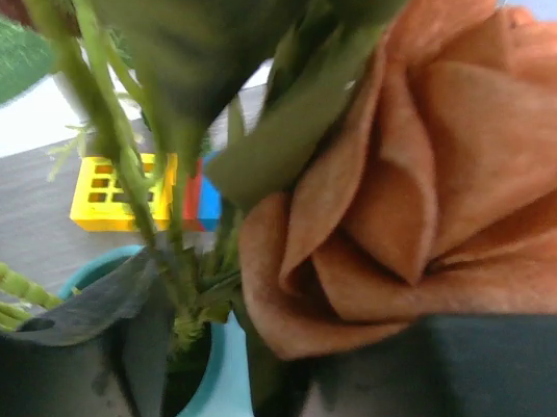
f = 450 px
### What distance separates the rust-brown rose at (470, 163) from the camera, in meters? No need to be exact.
0.06

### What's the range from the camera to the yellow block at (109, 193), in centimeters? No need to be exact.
39

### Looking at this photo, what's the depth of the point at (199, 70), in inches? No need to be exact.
2

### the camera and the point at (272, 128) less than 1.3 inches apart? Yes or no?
no

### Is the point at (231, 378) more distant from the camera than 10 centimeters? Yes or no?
yes

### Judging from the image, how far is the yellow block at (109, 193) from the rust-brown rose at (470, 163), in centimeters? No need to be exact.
37

